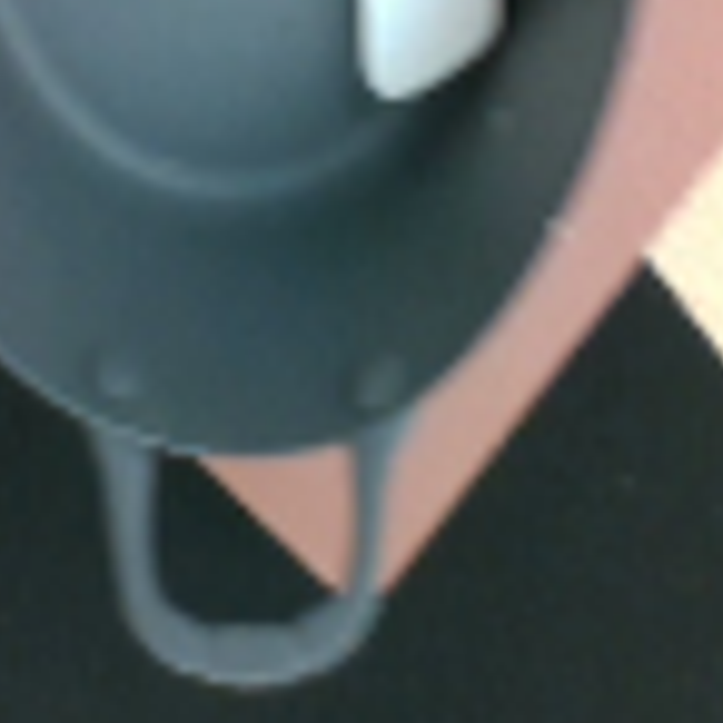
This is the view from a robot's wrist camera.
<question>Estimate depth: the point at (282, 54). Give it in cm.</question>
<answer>About 24.2cm</answer>
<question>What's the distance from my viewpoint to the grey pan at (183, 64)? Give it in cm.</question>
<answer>About 24.1cm</answer>
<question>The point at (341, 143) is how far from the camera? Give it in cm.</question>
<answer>About 24.9cm</answer>
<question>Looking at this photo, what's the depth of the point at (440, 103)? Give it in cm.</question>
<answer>About 24.1cm</answer>
